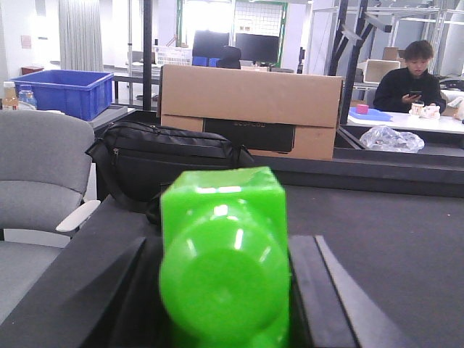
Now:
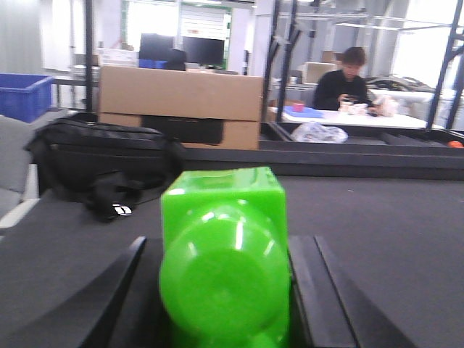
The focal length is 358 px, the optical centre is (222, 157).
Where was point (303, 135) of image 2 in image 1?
[373, 141]
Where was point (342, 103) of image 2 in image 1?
[413, 105]
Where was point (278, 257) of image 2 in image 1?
on the gripper
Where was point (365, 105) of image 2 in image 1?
[438, 108]
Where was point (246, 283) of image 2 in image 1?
moved
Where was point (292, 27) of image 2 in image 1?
[362, 21]
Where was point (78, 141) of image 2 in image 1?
[141, 147]
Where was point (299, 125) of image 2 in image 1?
[368, 129]
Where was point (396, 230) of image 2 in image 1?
out of view
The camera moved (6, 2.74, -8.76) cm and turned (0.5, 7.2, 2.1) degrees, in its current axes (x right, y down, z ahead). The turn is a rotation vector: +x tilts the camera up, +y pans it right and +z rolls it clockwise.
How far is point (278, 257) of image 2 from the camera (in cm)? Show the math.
Match in image 1: it moves with the camera, so can't triangulate
Estimated depth ≈ 8.2 cm
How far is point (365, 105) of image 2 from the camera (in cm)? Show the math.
Match in image 1: (438, 108)
Lens distortion: small
Corrected for the turn = (438, 108) rotated by (-0.5, -7.2, -2.1) degrees = (379, 108)
Parallax in x = 379 − 365 = 14 px
Pixels from centre = 379 − 222 = 157 px
Depth = (focal length × move right − pixels from centre × move ahead) / parallax = (358 × 6 − 157 × (-8.76)) / 14 = (2148 − (-1375.32)) / 14 = 3523.32 / 14 = 251.7 cm
